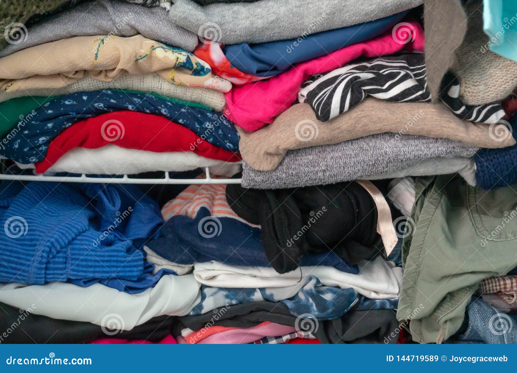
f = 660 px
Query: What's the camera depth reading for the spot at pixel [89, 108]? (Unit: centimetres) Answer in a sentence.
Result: That's 80.0cm.
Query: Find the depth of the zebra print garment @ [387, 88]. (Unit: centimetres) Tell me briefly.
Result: Roughly 74.8cm from the viewpoint.
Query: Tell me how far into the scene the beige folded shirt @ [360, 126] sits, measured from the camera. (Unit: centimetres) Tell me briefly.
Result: Around 76.0cm.
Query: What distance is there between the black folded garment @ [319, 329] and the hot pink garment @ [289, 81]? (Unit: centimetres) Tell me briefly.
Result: 33.3cm or so.
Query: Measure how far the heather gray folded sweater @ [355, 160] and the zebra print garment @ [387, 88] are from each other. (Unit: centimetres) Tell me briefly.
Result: About 9.1cm apart.
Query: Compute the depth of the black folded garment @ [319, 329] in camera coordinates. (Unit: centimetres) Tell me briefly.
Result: 88.3cm, roughly.
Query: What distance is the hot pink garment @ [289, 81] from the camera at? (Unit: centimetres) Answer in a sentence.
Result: The hot pink garment @ [289, 81] sits about 78.9cm away.
